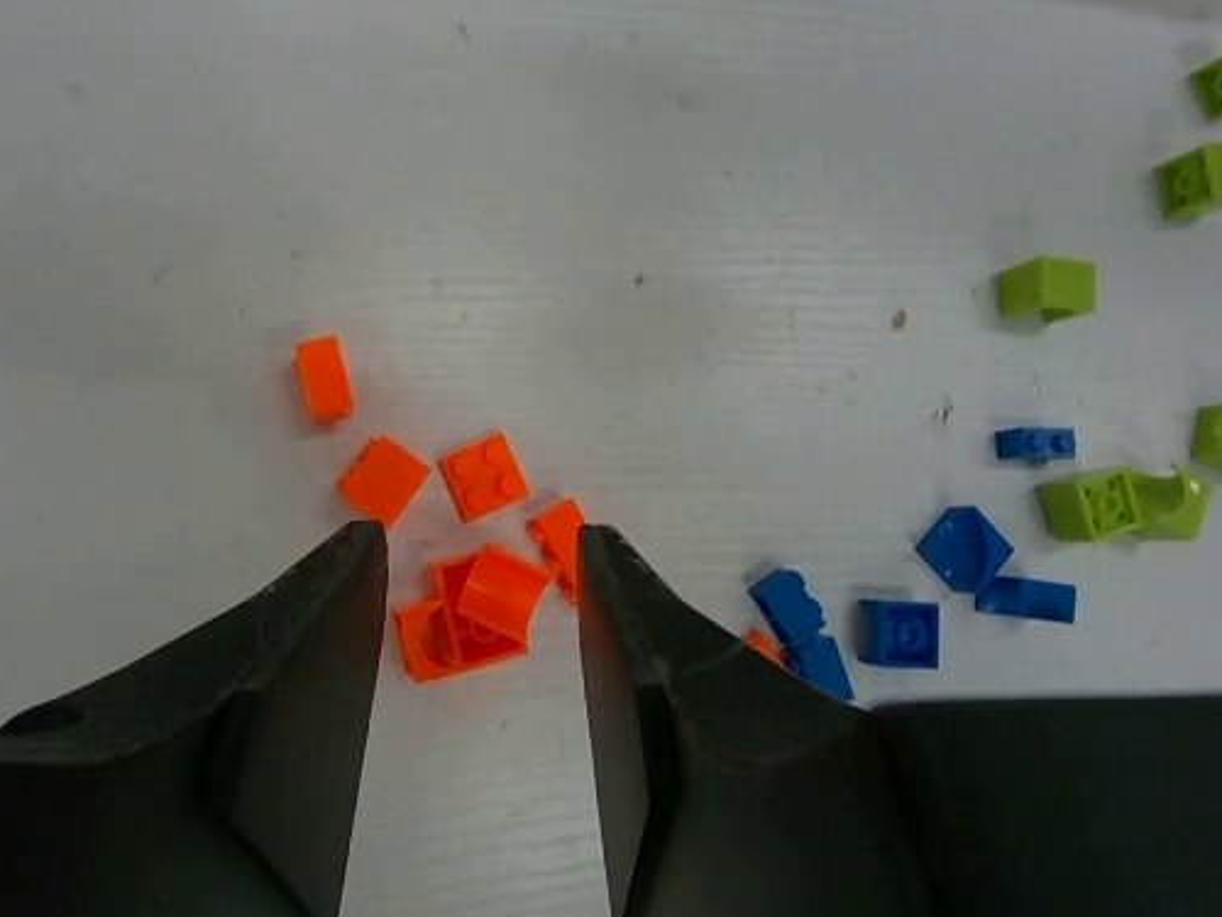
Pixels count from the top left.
Q1. Please work out how wide the blue lego at (961, 546) is. Measure in centimetres. Answer in a sentence.
A1. I'd put it at 1.8cm.

Q2. Give the depth of the orange brick at (485, 480) relative to the camera. Measure in centimetres. Tell me briefly.
A2. Depth: 21.6cm.

Q3. Teleop here, how wide is the orange brick at (485, 480) so I can set the jaws in centimetres? Tell me briefly.
A3. Something like 1.6cm.

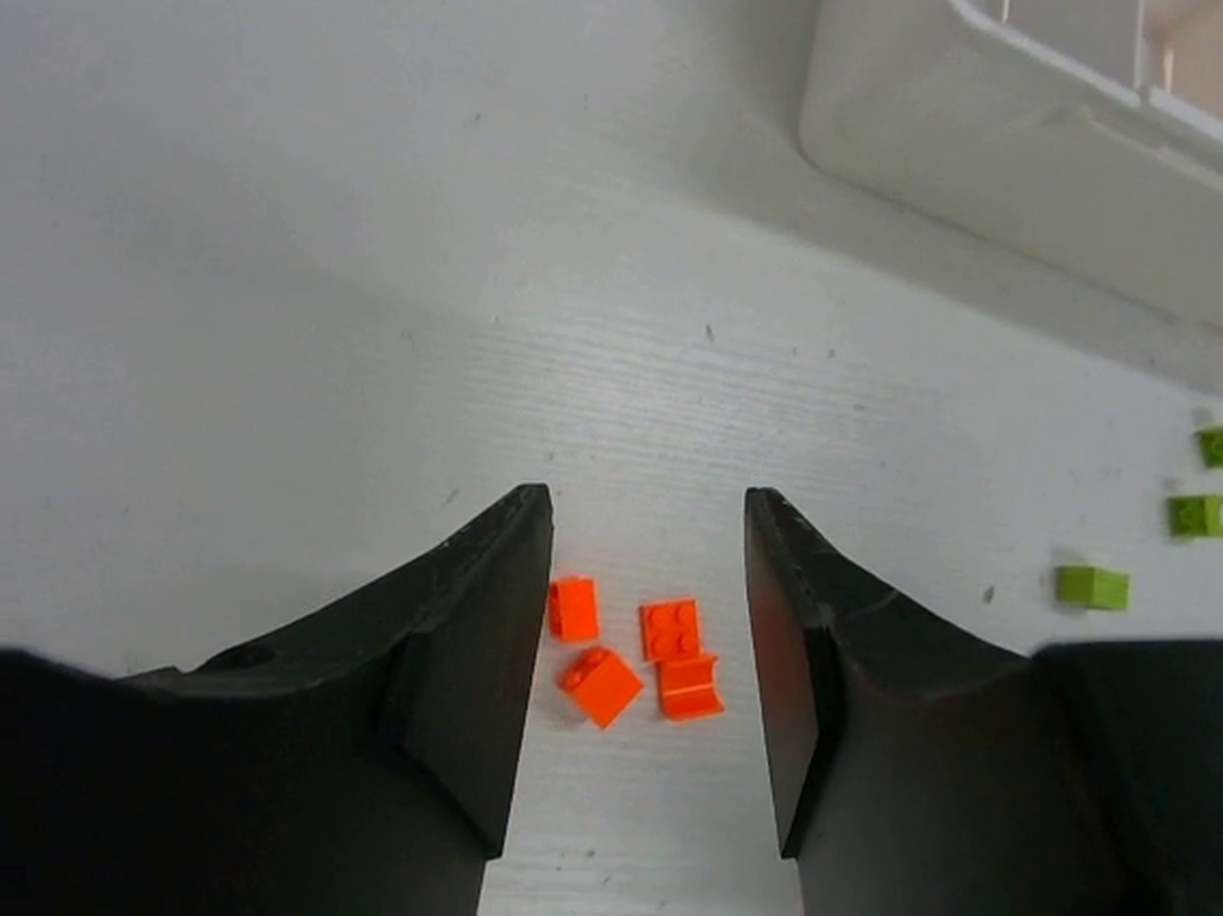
Q4. Please work out how wide the orange-red lego at (603, 685) is. Measure in centimetres. Answer in a sentence.
A4. I'd put it at 1.8cm.

Q5. Give the depth of the orange-red lego at (603, 685) relative to the camera. Measure in centimetres. Tell me briefly.
A5. Depth: 21.7cm.

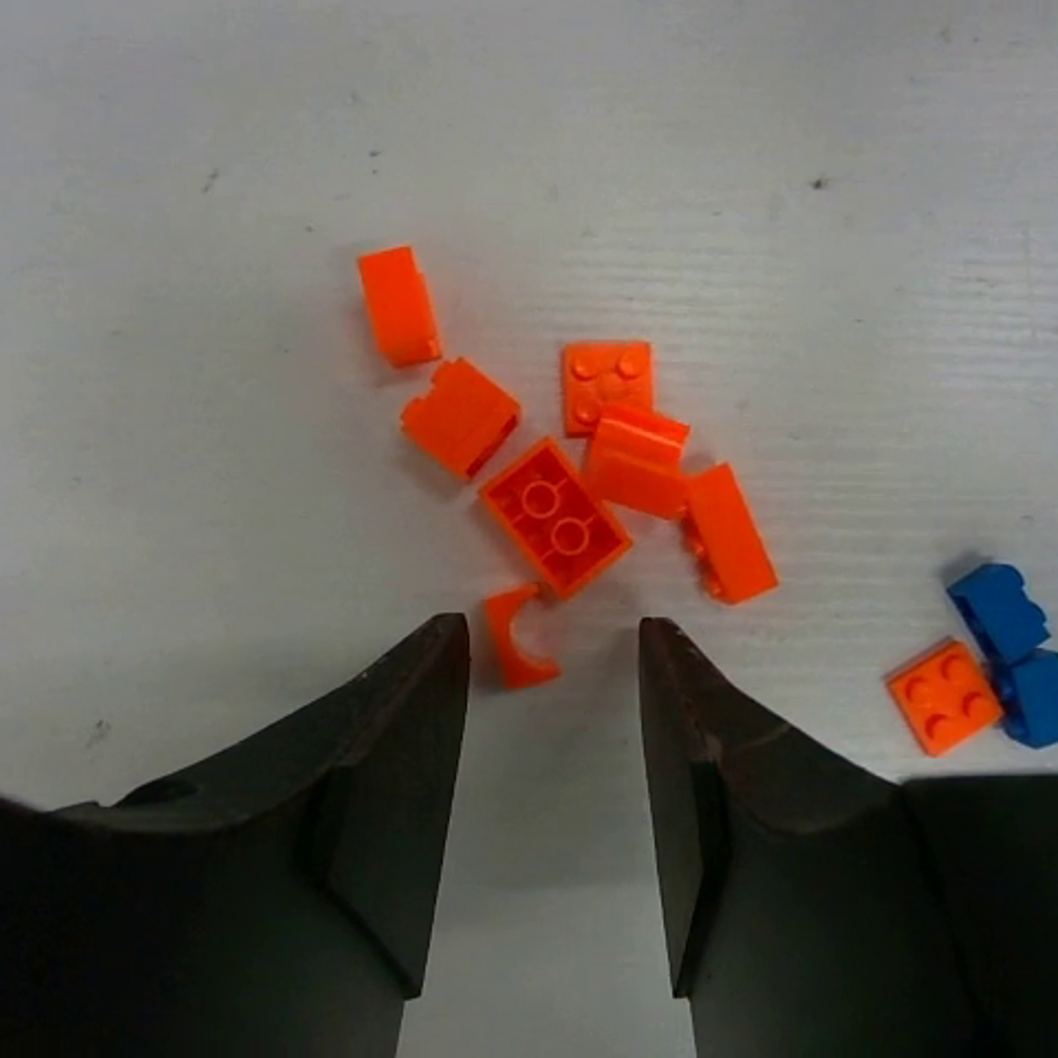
Q6. Give the depth of the orange brick at (942, 693) relative to the camera. Measure in centimetres. Tell me briefly.
A6. Depth: 15.8cm.

